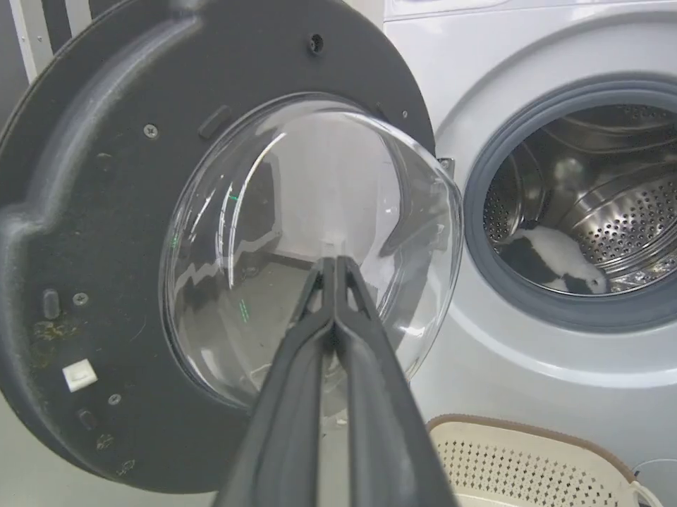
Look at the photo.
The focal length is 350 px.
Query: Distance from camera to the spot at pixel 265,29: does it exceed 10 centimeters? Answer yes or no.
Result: yes
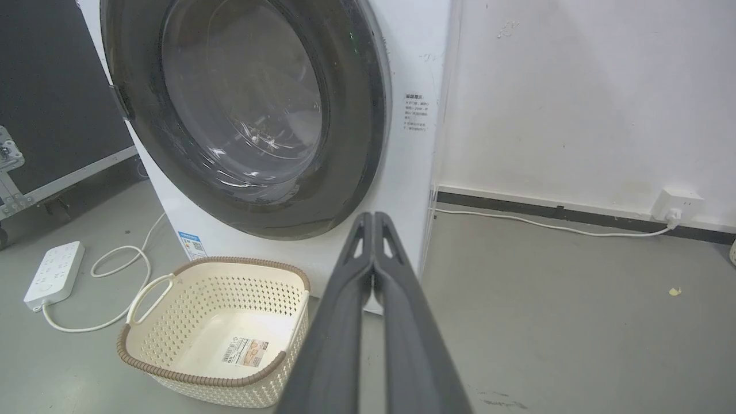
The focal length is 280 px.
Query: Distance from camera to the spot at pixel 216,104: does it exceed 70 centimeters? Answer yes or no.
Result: no
